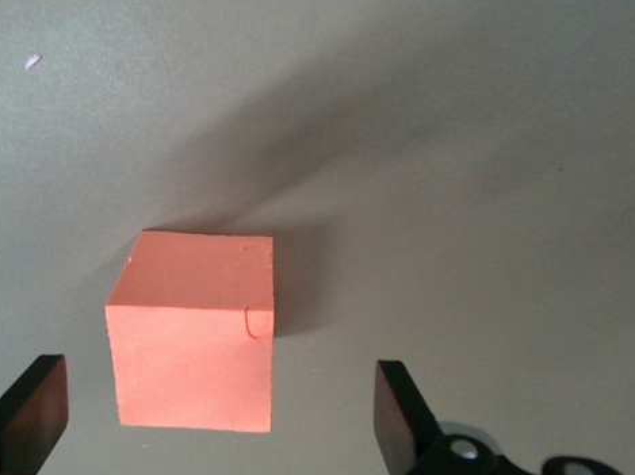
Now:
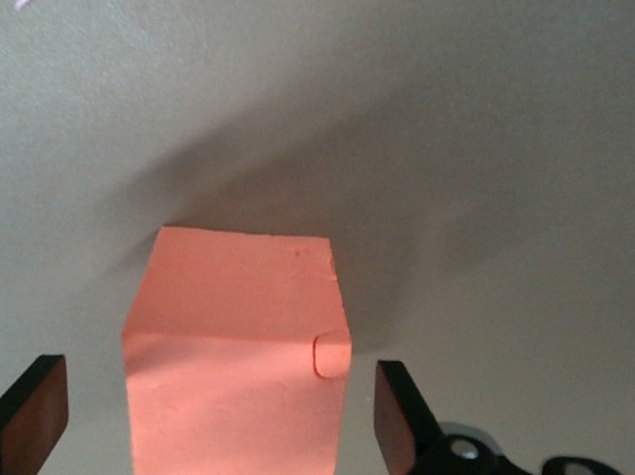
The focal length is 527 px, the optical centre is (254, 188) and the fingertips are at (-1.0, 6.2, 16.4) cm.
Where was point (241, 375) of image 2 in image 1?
[195, 337]
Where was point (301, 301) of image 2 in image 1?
[241, 282]
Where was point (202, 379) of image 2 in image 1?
[166, 340]
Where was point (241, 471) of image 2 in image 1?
[200, 414]
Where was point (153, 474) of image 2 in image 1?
[134, 418]
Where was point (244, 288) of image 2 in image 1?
[200, 274]
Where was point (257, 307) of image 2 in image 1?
[208, 287]
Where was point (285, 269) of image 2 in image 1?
[233, 260]
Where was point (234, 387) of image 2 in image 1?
[191, 346]
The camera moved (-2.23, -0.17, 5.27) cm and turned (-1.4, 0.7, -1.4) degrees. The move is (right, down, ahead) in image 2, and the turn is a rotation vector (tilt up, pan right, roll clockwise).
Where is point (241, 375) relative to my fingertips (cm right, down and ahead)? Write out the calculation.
Same point in image 1: (195, 337)
Lens distortion: small
Corrected for the turn = (195, 337) rotated by (1.4, -0.7, 1.4) degrees = (185, 322)
Shift in x = 185 - 241 = -56 px
Pixels from centre = 185 - 254 = -69 px
Depth = (focal length * move right - pixels from centre * move ahead) / shift = (527 * (-2.23) - (-69) * 5.27) / (-56) = (-1175.21 - (-363.63)) / (-56) = -811.58 / (-56) = 14.5 cm
Right of the camera = (x - centre x) * depth / focal length = (241 - 254) * 14.5 / 527 = -0.4 cm
Down from the camera = (y - centre y) * depth / focal length = (375 - 188) * 14.5 / 527 = 5.1 cm
Offset = (right, down, depth) - fingertips = (-0.4, 5.1, 14.5) - (-1.0, 6.2, 16.4) = (0.6, -1.1, -1.9) cm
Between the fingers? maybe
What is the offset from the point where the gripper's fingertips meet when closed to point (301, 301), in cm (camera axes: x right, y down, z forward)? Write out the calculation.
Same point in image 1: (241, 282)
Lens distortion: small
Corrected for the turn = (241, 282) rotated by (1.4, -0.7, 1.4) degrees = (232, 268)
Shift in x = 232 - 301 = -69 px
Pixels from centre = 232 - 254 = -22 px
Depth = (focal length * move right - pixels from centre * move ahead) / shift = (527 * (-2.23) - (-22) * 5.27) / (-69) = (-1175.21 - (-115.94)) / (-69) = -1059.27 / (-69) = 15.4 cm
Right of the camera = (x - centre x) * depth / focal length = (301 - 254) * 15.4 / 527 = 1.4 cm
Down from the camera = (y - centre y) * depth / focal length = (301 - 188) * 15.4 / 527 = 3.3 cm
Offset = (right, down, depth) - fingertips = (1.4, 3.3, 15.4) - (-1.0, 6.2, 16.4) = (2.4, -2.9, -1.0) cm
Between the fingers? no
